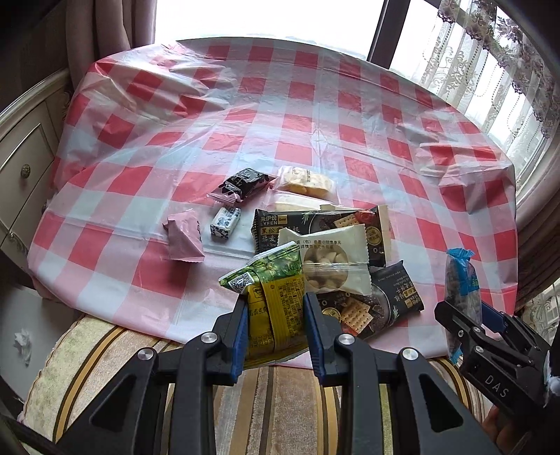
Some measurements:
Question: Depth reading at the surface at (339, 312)?
Answer: Maybe 172 mm.

Question: is the surface at (138, 340) behind the surface at (307, 327) depth-wise
Answer: Yes.

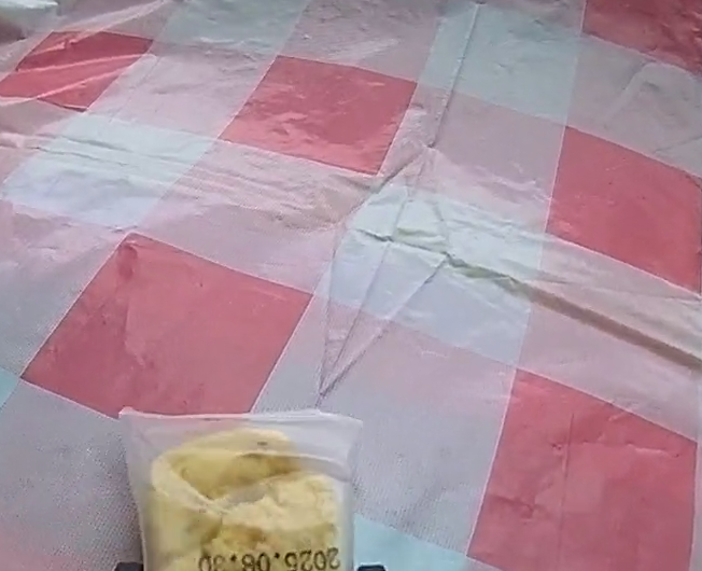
Question: Depth reading at the surface at (348, 506)?
Answer: Maybe 119 mm.

Question: is the surface at (165, 493) behind the surface at (45, 19) depth-wise
Answer: No.

